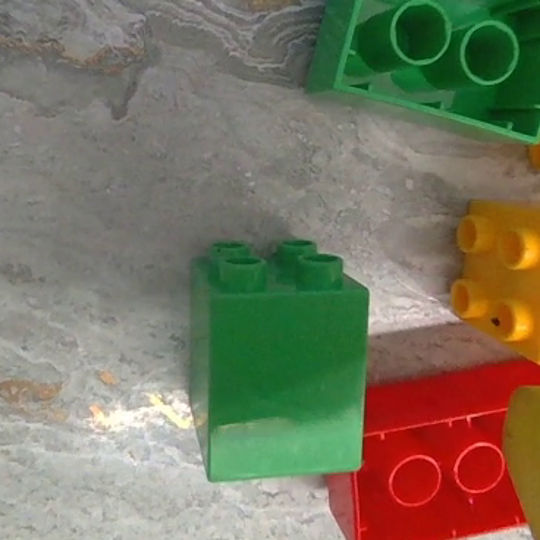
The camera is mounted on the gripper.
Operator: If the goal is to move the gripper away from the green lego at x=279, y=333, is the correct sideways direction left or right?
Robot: left
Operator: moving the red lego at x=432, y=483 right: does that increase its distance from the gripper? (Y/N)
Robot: Y
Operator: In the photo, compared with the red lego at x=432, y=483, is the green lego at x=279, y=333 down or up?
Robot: up
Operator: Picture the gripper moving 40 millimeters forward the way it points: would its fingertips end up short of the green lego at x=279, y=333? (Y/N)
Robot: N
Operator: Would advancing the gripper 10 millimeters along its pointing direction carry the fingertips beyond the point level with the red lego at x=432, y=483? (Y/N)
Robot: N
